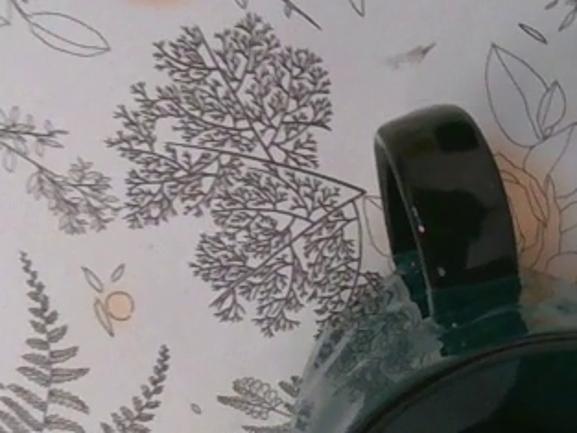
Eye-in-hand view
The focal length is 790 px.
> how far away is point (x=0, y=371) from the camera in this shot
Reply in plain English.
The z-distance from the camera to point (x=0, y=371) is 20.2 cm.
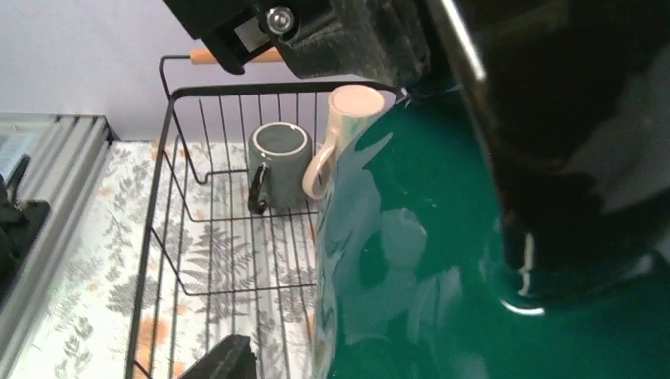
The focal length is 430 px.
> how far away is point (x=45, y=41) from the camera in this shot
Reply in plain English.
The z-distance from the camera to point (x=45, y=41) is 65.4 cm.
